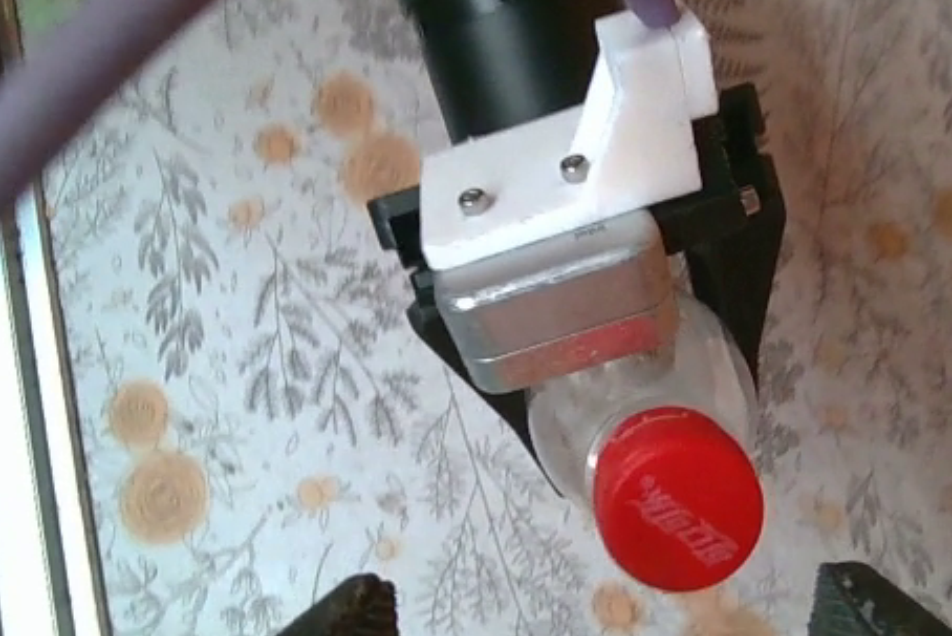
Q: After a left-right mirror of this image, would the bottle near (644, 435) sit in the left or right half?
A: Left.
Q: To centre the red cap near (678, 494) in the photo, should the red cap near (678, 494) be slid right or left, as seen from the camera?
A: Left.
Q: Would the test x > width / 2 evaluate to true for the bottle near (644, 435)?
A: Yes.
